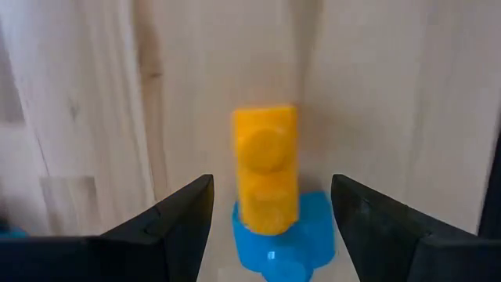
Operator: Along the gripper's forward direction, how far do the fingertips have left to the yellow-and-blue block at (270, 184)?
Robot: around 0.016 m
